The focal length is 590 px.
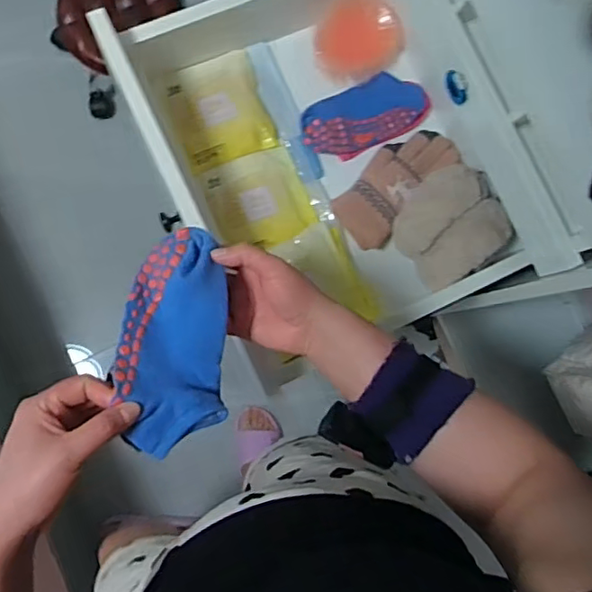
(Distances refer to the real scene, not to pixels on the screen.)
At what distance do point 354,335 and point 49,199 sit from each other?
4.512ft

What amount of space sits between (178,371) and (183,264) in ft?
0.294

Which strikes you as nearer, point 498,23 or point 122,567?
point 498,23

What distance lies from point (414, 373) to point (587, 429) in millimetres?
355

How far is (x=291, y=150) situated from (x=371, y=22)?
0.208 m

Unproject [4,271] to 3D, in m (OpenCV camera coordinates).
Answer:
(-0.803, -0.068, 1.613)

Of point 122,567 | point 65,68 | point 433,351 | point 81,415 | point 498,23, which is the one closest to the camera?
point 81,415

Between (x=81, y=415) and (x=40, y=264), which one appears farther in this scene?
(x=40, y=264)

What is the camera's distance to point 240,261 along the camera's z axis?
1.611ft

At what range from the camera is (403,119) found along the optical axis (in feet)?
2.726

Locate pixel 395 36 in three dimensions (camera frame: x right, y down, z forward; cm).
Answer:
(14.3, -37.2, 84.1)

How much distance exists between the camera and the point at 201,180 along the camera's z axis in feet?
2.553

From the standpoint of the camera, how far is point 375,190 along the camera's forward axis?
79.9cm

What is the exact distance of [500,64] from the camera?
63.0cm

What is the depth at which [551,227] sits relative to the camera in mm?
622

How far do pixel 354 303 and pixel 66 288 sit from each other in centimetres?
113.6

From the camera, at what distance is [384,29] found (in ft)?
2.761

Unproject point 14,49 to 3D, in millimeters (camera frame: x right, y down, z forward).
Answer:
(-728, -637, 1518)

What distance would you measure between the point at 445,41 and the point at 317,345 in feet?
1.345

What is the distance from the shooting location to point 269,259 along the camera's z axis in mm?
490

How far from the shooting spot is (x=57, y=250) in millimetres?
1644

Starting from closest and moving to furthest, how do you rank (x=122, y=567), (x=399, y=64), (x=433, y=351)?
(x=122, y=567) → (x=399, y=64) → (x=433, y=351)

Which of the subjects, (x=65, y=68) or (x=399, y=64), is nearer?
(x=399, y=64)
